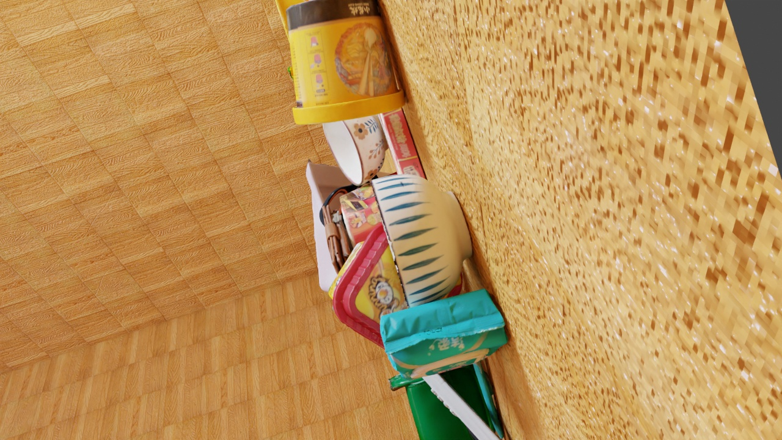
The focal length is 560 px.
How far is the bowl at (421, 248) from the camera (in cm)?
48.0
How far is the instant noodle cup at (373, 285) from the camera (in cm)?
60.1
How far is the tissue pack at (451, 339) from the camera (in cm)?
47.2
